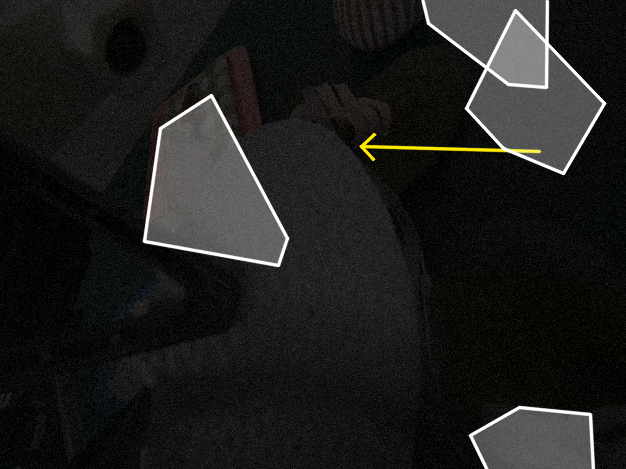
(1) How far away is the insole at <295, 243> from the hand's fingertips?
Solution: 0.05 m
